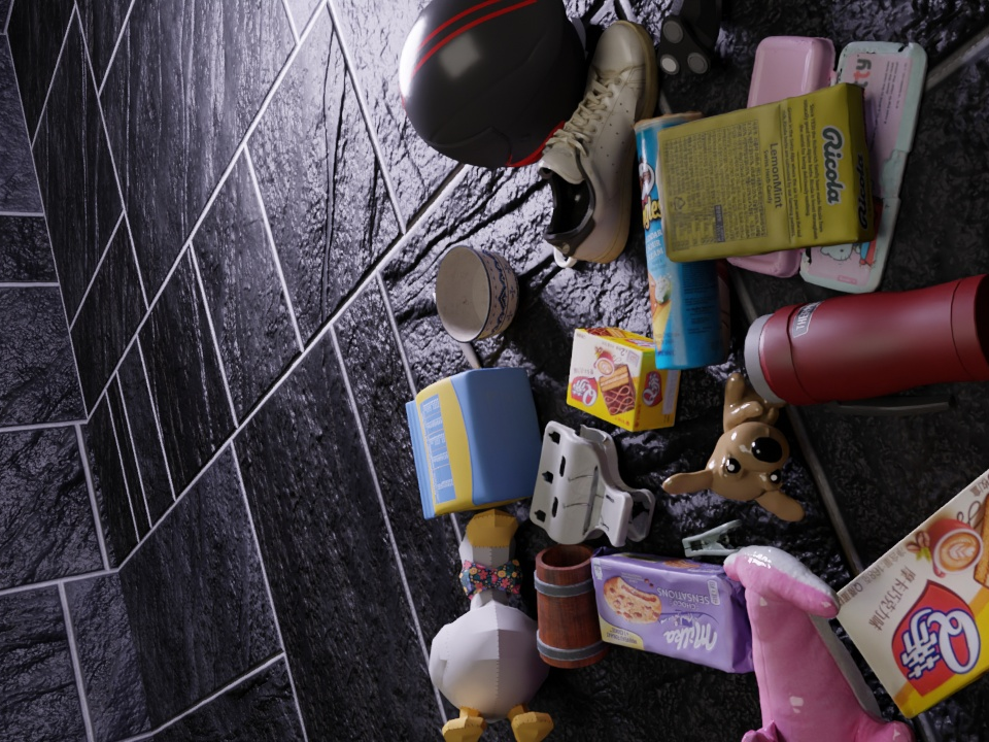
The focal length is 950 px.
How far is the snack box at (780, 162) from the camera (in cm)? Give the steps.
Edge pixels: (659, 187), (870, 159)
Actual span ≈ 17.5 cm
Span in pixels = √((870 − 659)² + (187 − 159)²) = 213 px
Distance = focal length × actual span ÷ span in pixels = 950 × 17.5 ÷ 213 = 78.1 cm
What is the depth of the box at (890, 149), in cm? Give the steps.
Edge pixels: (857, 41), (811, 284)
Actual span ≈ 20.6 cm
Span in pixels = √((857 − 811)² + (284 − 41)²) = 247 px
Distance = focal length × actual span ÷ span in pixels = 950 × 20.6 ÷ 247 = 79.2 cm
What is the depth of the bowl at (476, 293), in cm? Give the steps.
Edge pixels: (469, 245), (469, 343)
Actual span ≈ 11.6 cm
Span in pixels = 343 − 245 = 98 px
Distance = focal length × actual span ÷ span in pixels = 950 × 11.6 ÷ 98 = 112.4 cm
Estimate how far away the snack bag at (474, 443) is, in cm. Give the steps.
Edge pixels: (464, 371), (488, 508)
Actual span ≈ 16.9 cm
Span in pixels = √((488 − 464)² + (508 − 371)²) = 139 px
Distance = focal length × actual span ÷ span in pixels = 950 × 16.9 ÷ 139 = 115.5 cm
